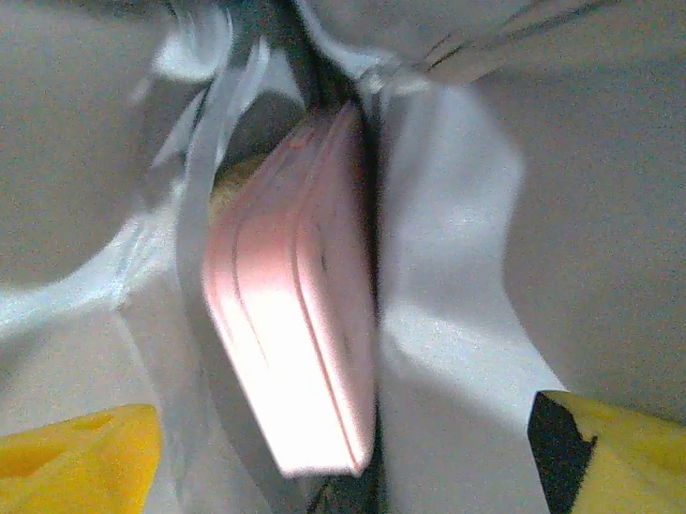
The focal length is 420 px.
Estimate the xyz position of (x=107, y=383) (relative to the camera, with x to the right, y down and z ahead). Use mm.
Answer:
(-102, 56, 185)

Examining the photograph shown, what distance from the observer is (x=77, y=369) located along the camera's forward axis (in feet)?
0.578

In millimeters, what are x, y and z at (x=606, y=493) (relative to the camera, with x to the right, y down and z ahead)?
(44, 38, 68)

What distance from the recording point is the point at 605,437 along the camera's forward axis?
69mm

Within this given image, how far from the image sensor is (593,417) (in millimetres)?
76

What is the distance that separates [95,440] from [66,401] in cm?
12.5

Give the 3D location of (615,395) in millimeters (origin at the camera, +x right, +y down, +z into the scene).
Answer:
(62, 31, 94)

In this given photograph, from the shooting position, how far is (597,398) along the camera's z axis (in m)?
0.097

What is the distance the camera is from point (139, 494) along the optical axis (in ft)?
0.282

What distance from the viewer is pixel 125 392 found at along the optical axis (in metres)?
0.191

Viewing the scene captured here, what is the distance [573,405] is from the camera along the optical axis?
0.081 m

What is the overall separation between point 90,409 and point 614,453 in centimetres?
19.2

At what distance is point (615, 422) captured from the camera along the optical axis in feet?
0.241

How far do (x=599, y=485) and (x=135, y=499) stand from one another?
3.41 inches

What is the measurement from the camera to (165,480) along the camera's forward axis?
0.204 metres
